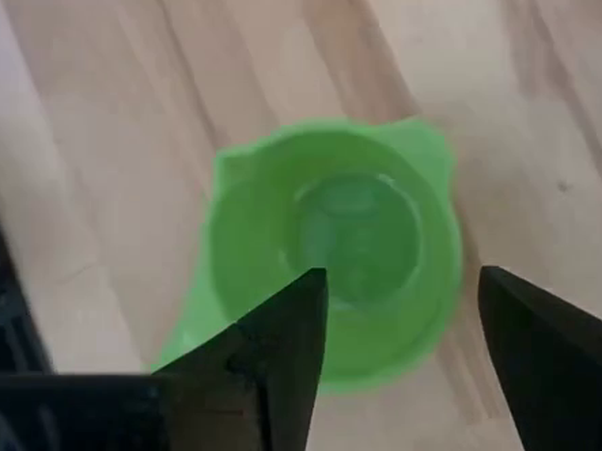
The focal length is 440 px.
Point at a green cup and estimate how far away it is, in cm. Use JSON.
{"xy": [332, 201], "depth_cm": 14.7}
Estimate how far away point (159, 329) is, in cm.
17.5
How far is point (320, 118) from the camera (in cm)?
15.6
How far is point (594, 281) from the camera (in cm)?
13.8
